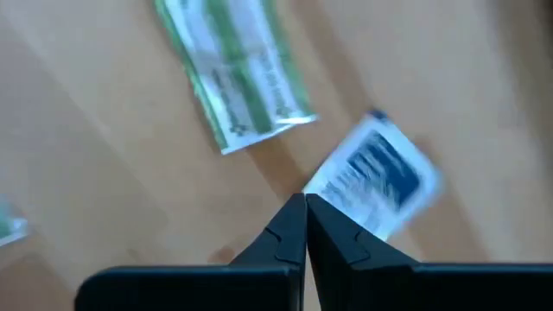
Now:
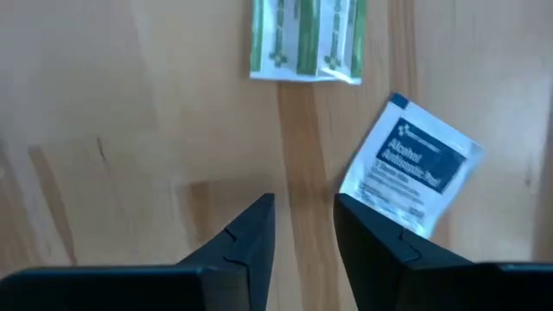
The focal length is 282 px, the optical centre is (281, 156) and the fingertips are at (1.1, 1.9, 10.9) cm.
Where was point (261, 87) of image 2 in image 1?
[235, 156]
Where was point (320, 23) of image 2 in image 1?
[258, 88]
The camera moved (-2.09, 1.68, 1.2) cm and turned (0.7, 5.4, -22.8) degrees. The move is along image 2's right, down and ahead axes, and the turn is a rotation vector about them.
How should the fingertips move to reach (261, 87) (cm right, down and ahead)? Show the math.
Match in image 1: (235, 156)
Lens distortion: small
Corrected for the turn = (235, 156) rotated by (-0.7, -5.4, 22.8) degrees = (211, 136)
Disparity in x = 211 - 261 = -50 px
Pixels from centre = 211 - 281 = -70 px
Depth = (focal length × move right - pixels from centre × move ahead) / disparity = (282 × (-2.09) - (-70) × 1.2) / (-50) = (-589.38 - (-84)) / (-50) = -505.38 / (-50) = 10.1 cm
Right of the camera = (x - centre x) × depth / focal length = (261 - 281) × 10.1 / 282 = -0.7 cm
Down from the camera = (y - centre y) × depth / focal length = (87 - 156) × 10.1 / 282 = -2.5 cm
From the fingertips = (right, down, depth) - fingertips = (-0.7, -2.5, 10.1) - (1.1, 1.9, 10.9) = (-1.8, -4.4, -0.8) cm
Between the fingers? no
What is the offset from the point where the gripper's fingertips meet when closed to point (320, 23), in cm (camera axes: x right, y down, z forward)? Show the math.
Match in image 1: (258, 88)
Lens distortion: small
Corrected for the turn = (258, 88) rotated by (-0.7, -5.4, 22.8) degrees = (260, 82)
Disparity in x = 260 - 320 = -60 px
Pixels from centre = 260 - 281 = -21 px
Depth = (focal length × move right - pixels from centre × move ahead) / disparity = (282 × (-2.09) - (-21) × 1.2) / (-60) = (-589.38 - (-25.2)) / (-60) = -564.18 / (-60) = 9.4 cm
Right of the camera = (x - centre x) × depth / focal length = (320 - 281) × 9.4 / 282 = 1.3 cm
Down from the camera = (y - centre y) × depth / focal length = (23 - 156) × 9.4 / 282 = -4.4 cm
From the fingertips = (right, down, depth) - fingertips = (1.3, -4.4, 9.4) - (1.1, 1.9, 10.9) = (0.2, -6.3, -1.5) cm
Between the fingers? no
